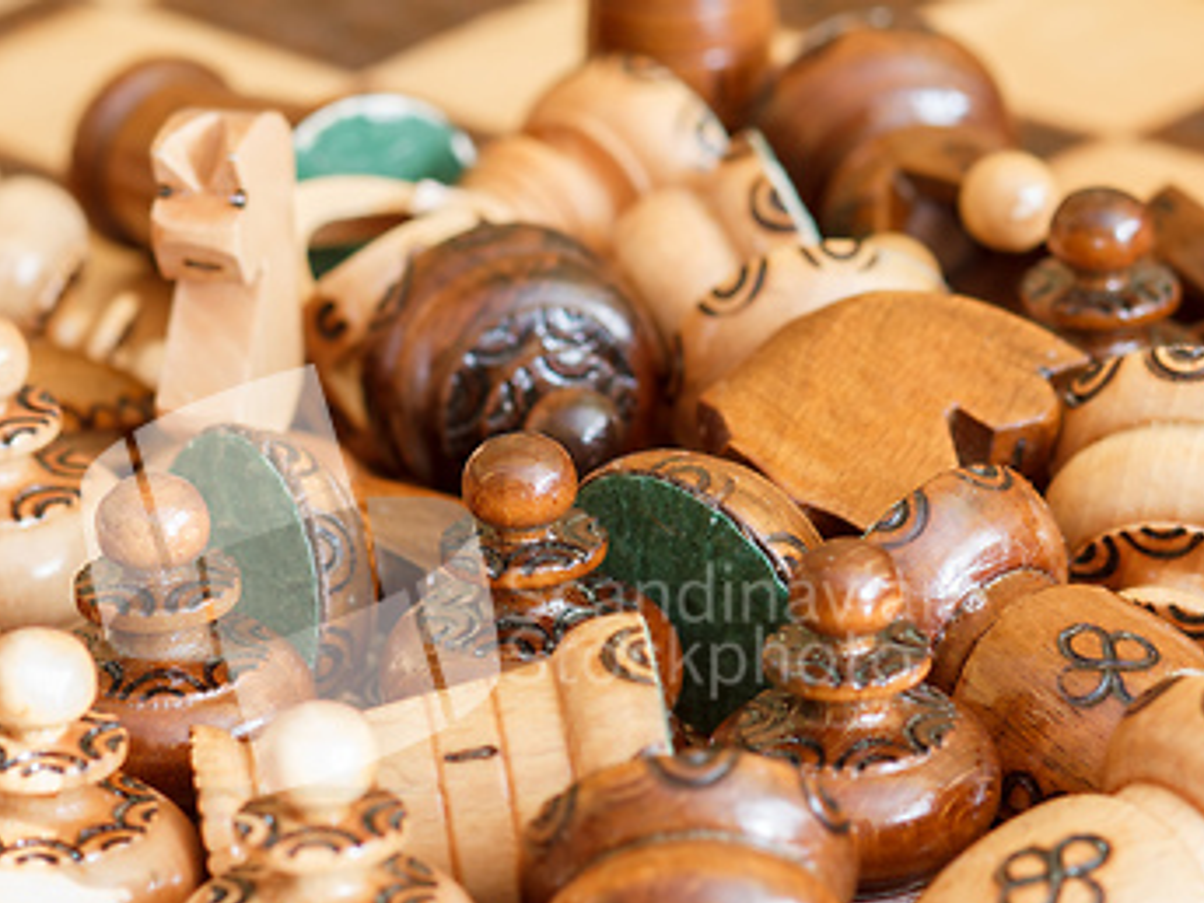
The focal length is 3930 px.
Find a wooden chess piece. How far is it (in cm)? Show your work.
Location: (481, 757)
Edges: (204, 841), (663, 701)
Apparent span = sqrt((663 - 204)^2 + (841 - 701)^2) = 480 px
Actual span ≈ 5.2 cm
Depth = focal length * actual span / apparent span = 3930 * 5.2 / 480 = 42.6 cm
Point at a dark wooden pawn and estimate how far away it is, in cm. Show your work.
Location: (873, 726)
Edges: (806, 554), (929, 876)
Apparent span = sqrt((929 - 806)^2 + (876 - 554)^2) = 345 px
Actual span ≈ 3.7 cm
Depth = focal length * actual span / apparent span = 3930 * 3.7 / 345 = 42.1 cm
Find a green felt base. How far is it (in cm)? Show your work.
Location: (694, 586)
Edges: (628, 474), (754, 694)
Apparent span = sqrt((754 - 628)^2 + (694 - 474)^2) = 254 px
Actual span ≈ 2.9 cm
Depth = focal length * actual span / apparent span = 3930 * 2.9 / 254 = 44.9 cm
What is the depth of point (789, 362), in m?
0.485
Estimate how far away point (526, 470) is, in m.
0.434
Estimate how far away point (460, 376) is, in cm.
49.3
